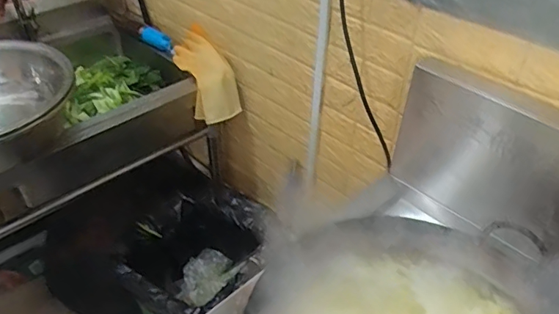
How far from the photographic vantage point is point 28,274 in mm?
1519

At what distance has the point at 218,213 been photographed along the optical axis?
1300mm

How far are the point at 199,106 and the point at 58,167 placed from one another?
1.116 ft

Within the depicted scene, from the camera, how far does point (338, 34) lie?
3.141 ft

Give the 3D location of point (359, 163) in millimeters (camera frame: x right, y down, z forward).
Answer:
(177, 14, 1093)

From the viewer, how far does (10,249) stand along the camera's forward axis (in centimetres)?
151.3

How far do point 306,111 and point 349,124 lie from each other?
13.9cm

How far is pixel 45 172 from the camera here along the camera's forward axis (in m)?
1.044

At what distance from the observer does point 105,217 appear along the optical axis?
1.578 m

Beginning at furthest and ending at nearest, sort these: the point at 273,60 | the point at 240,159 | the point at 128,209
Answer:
the point at 128,209
the point at 240,159
the point at 273,60

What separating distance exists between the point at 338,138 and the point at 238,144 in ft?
1.017

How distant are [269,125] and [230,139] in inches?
5.30

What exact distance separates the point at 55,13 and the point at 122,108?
30.8 centimetres

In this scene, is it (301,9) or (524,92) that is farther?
(301,9)

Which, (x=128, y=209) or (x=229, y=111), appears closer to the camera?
(x=229, y=111)

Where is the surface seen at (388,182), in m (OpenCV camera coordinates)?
(0.202, 0.047, 0.911)

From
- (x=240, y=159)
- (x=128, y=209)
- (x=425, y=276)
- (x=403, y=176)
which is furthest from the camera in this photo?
(x=128, y=209)

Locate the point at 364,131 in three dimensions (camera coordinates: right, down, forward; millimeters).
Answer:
(177, -53, 1024)

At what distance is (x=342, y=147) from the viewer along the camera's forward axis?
3.644ft

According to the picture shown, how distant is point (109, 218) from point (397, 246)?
44.85 inches

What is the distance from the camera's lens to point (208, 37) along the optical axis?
1.213m

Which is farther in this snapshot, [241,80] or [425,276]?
[241,80]

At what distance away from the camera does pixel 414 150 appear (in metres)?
0.893
